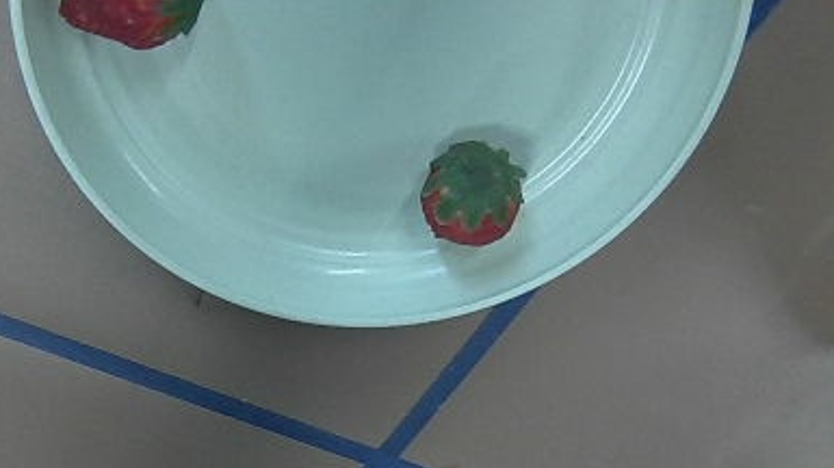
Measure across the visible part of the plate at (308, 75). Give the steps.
True span ~ 19.3 cm
Endpoints: (24, 75), (731, 75)
Apparent span = 731 - 24 = 707 px
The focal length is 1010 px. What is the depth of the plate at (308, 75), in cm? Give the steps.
Depth = focal length * true span / apparent span = 1010 * 19.3 / 707 = 27.6 cm
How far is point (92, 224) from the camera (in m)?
0.332
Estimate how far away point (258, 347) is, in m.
0.370
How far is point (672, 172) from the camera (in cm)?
30.0
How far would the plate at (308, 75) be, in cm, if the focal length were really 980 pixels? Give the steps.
Depth = focal length * true span / apparent span = 980 * 19.3 / 707 = 26.8 cm
